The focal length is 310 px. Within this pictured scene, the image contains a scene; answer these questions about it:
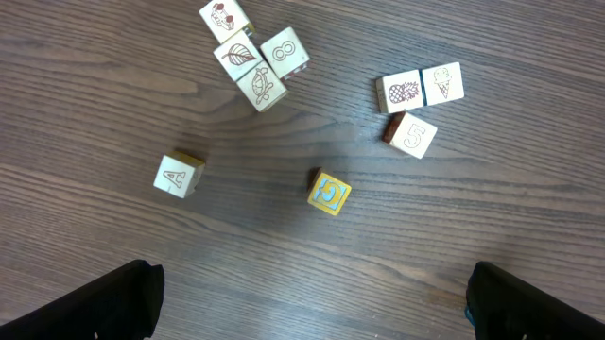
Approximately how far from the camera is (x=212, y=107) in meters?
0.285

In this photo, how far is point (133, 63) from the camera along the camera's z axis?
280 millimetres

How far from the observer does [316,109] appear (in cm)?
28.3

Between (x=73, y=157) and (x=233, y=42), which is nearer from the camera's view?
(x=233, y=42)

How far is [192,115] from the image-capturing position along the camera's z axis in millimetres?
287

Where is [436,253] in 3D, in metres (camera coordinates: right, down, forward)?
(0.132, 0.082, 0.304)

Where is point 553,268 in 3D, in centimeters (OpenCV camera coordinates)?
(25.0, 9.8, 30.4)

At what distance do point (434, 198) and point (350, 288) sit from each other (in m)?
0.123

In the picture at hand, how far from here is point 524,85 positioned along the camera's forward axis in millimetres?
275

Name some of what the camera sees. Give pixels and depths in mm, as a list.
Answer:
- yellow cube (329, 191): 265 mm
- ice-cream cube (443, 83): 247 mm
- pineapple cube (400, 93): 249 mm

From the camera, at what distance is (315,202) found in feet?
0.878

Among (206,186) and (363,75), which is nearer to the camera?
(363,75)

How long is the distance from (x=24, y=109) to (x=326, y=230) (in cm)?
31.3

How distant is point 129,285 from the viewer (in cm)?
8.0

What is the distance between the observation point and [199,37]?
10.82 inches

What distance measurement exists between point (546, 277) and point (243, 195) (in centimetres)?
31.4

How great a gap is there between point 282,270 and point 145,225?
145 millimetres

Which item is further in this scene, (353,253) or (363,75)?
(353,253)
